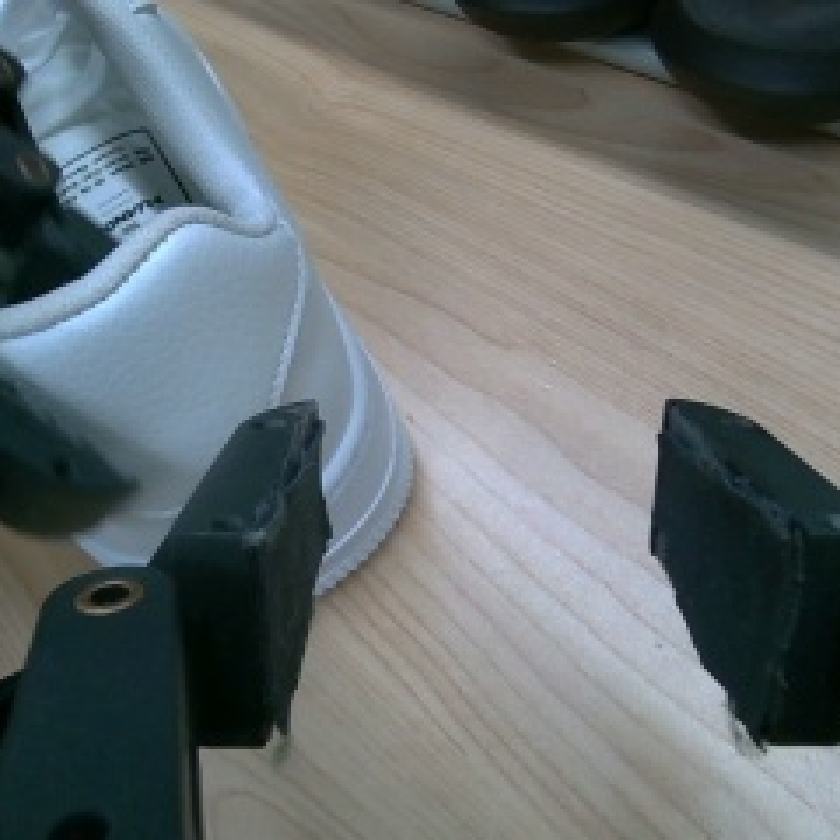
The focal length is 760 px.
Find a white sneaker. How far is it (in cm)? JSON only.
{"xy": [197, 337], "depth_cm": 12.5}
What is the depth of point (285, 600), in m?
0.077
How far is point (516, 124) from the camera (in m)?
0.260
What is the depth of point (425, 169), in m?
0.259
